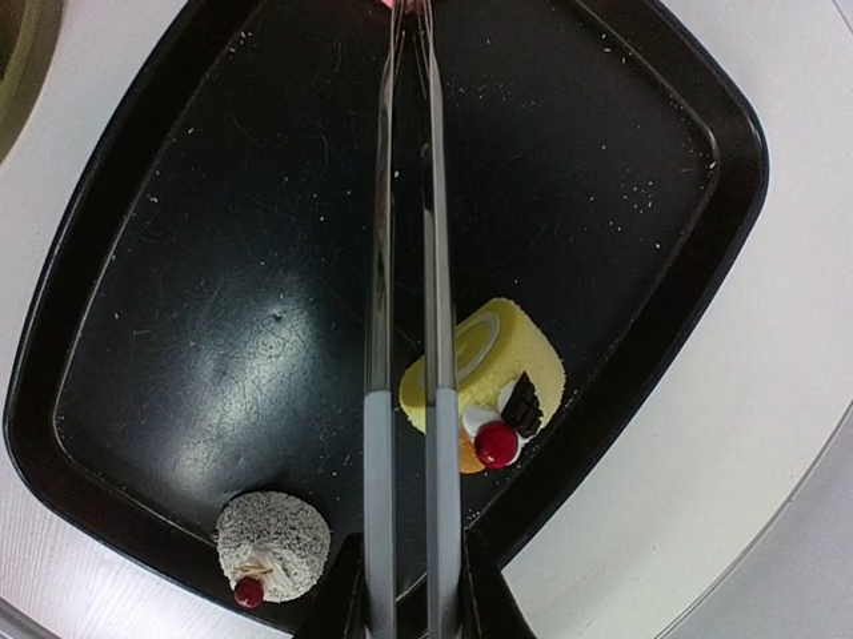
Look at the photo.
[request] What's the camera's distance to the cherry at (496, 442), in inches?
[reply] That's 5.5 in.
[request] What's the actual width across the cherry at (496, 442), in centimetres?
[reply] 1.5 cm wide.
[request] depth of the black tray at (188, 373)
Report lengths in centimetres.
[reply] 17.9 cm from the camera.
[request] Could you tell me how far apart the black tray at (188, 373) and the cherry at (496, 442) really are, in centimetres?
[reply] Straight line: 13.0 cm.
